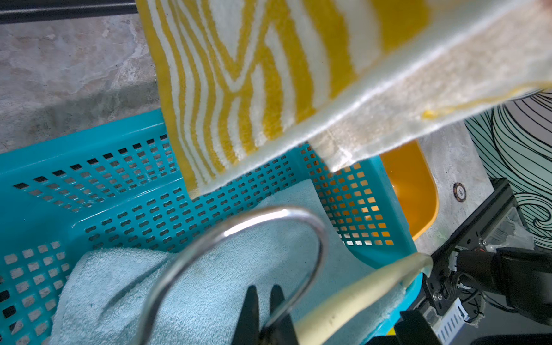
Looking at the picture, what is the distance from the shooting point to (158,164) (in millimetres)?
214

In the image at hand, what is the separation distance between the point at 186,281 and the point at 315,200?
17.9 centimetres

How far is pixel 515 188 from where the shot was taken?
0.577 metres

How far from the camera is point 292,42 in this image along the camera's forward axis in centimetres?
6.0

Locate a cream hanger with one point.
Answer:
[359, 294]

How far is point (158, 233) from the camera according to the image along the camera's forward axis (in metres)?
0.238

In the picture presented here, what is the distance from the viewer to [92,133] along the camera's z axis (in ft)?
0.480

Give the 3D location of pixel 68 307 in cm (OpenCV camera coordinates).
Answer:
(-17.7, 10.8, 17.0)

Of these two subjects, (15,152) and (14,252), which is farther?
(14,252)

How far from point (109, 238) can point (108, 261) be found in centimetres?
3.7

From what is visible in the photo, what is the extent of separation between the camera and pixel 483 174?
55.0 cm

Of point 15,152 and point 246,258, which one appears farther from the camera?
point 246,258

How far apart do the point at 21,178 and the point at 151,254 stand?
11.7 centimetres

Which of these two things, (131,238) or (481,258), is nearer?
(131,238)

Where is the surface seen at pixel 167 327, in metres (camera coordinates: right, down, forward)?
(-0.101, 0.135, 0.192)

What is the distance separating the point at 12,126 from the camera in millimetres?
203

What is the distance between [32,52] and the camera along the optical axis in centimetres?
21.9

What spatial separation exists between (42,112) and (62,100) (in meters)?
0.022
